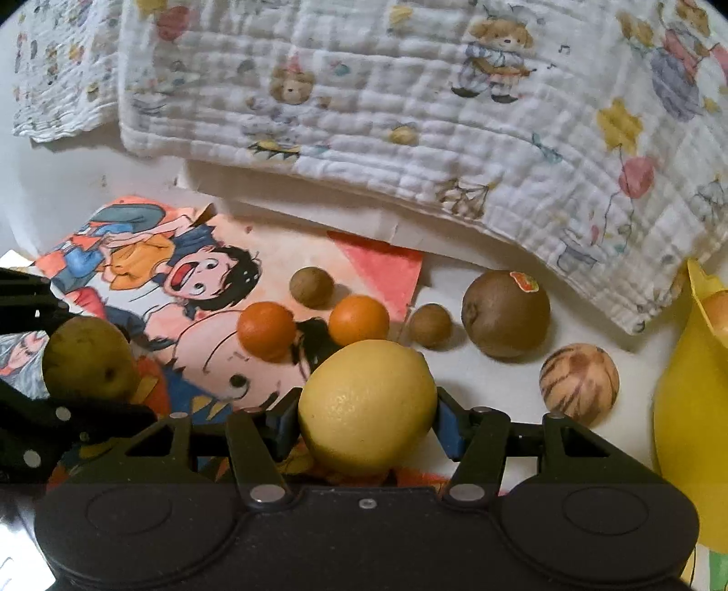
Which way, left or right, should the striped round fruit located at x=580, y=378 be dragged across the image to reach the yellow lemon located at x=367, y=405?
Left.
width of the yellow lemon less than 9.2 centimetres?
Yes.
